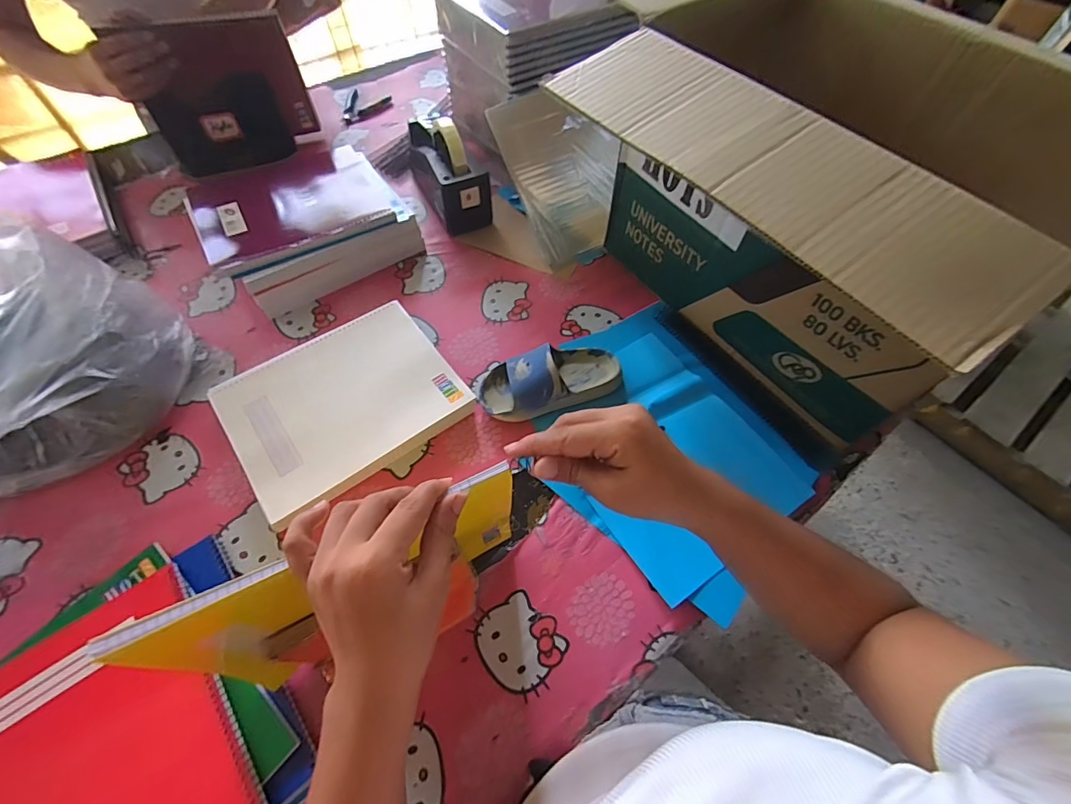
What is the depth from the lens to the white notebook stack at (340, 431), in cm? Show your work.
Opposite edges: (239, 463), (445, 360)
Actual span across the line of sight ~ 27.9 cm
Apparent span = sqrt((445 - 239)**2 + (463 - 360)**2) = 230 px
Focal length ~ 450 px
Distance from the camera = focal length * actual span / apparent span = 450 * 27.9 / 230 = 54.6 cm
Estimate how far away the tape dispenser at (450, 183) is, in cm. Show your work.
Opposite edges: (413, 120), (484, 228)
Actual span across the line of sight ~ 21.0 cm
Apparent span = sqrt((484 - 413)**2 + (228 - 120)**2) = 129 px
Distance from the camera = focal length * actual span / apparent span = 450 * 21.0 / 129 = 73.3 cm
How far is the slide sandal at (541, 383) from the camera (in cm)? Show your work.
Opposite edges: (479, 402), (615, 356)
Actual span across the line of sight ~ 17.8 cm
Apparent span = sqrt((615 - 479)**2 + (402 - 356)**2) = 144 px
Distance from the camera = focal length * actual span / apparent span = 450 * 17.8 / 144 = 55.6 cm
